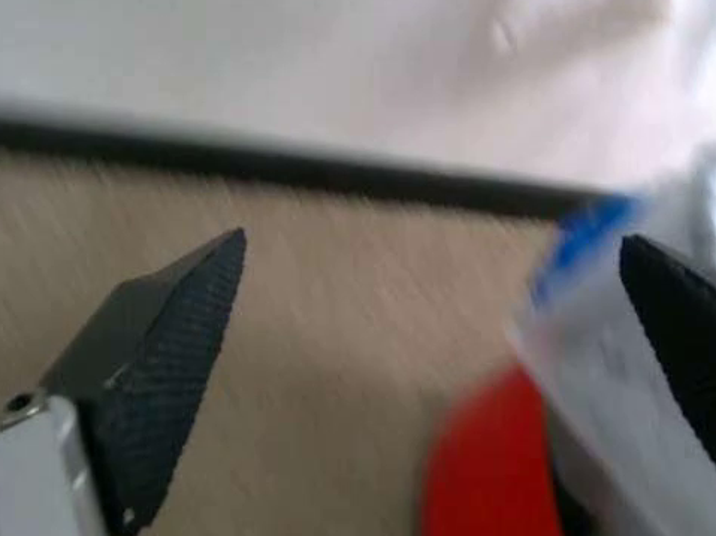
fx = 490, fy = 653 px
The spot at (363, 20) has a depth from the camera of forty-one centimetres.
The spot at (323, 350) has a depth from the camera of forty-seven centimetres.
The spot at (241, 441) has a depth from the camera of forty-two centimetres.
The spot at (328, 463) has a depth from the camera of forty-two centimetres.
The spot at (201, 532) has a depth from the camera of thirty-eight centimetres.
